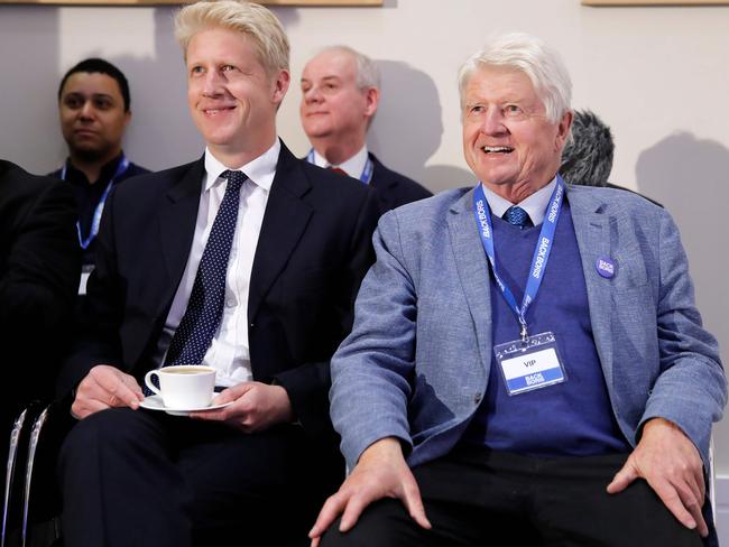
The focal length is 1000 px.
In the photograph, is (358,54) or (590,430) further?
(358,54)

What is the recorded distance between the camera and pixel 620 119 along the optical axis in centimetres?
389

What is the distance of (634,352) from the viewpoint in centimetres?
221

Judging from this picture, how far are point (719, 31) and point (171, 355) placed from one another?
2.53 metres

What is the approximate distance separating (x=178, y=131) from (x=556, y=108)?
210 cm

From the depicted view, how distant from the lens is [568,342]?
7.24ft

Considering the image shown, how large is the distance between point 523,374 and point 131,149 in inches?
99.3

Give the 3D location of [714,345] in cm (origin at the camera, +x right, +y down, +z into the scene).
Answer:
(80, 16, 227)

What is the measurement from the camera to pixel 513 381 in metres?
2.17

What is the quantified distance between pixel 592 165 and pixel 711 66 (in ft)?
3.00

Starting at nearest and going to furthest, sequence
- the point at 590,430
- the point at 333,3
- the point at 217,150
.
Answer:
the point at 590,430, the point at 217,150, the point at 333,3

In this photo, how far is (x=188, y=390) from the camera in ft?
6.92

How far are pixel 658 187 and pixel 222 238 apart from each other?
2040mm

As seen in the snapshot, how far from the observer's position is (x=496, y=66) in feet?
7.79

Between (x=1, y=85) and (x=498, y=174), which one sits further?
(x=1, y=85)

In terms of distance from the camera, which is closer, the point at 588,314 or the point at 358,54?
the point at 588,314

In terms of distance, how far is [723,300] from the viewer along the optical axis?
12.8 feet

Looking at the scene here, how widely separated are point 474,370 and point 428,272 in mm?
264

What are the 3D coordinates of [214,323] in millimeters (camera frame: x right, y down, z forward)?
(-377, 126, 2510)

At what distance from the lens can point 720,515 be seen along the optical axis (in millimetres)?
3914

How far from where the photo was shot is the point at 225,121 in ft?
8.64

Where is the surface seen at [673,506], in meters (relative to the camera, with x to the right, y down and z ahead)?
(0.60, 0.45, 1.94)

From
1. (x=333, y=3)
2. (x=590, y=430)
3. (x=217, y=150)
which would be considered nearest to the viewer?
(x=590, y=430)
